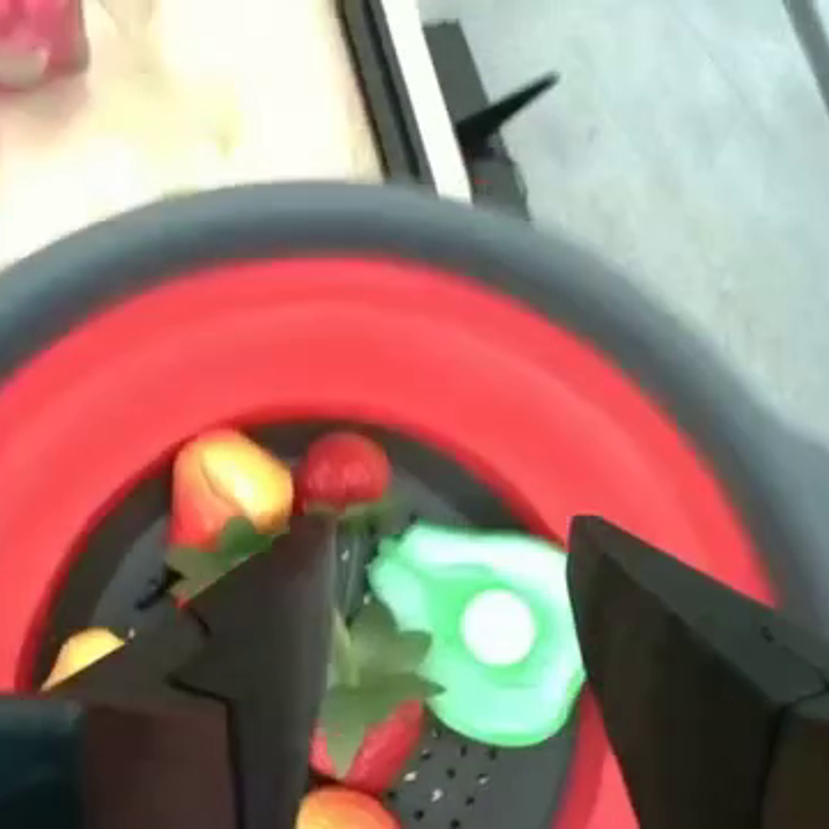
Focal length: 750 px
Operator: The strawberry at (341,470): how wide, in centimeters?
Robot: 2.4
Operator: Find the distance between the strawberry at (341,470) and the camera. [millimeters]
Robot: 191
